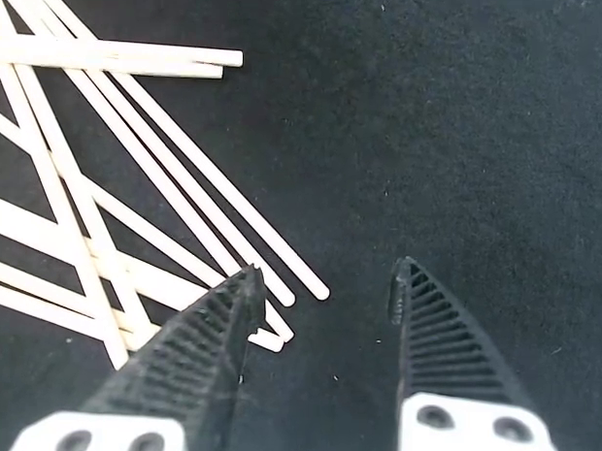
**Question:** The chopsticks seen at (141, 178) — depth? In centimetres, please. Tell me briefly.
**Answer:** The z-distance from the camera to the chopsticks seen at (141, 178) is 18.0 cm.

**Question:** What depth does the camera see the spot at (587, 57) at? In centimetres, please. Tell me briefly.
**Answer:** The depth of the spot at (587, 57) is 23.6 cm.

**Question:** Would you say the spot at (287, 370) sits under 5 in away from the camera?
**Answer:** no

